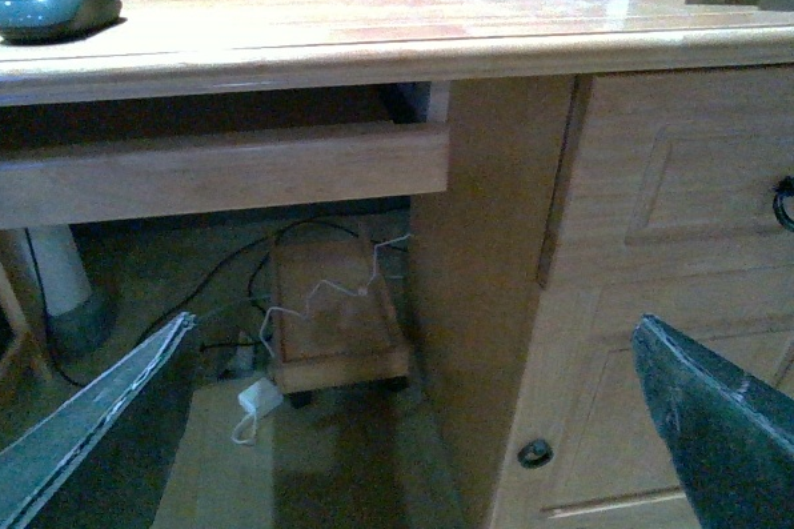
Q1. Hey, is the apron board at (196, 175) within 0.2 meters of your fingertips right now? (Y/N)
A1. N

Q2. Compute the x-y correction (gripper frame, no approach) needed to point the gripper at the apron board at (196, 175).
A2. 0.114 meters to the left, 0.072 meters down

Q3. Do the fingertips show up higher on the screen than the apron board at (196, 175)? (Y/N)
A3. N

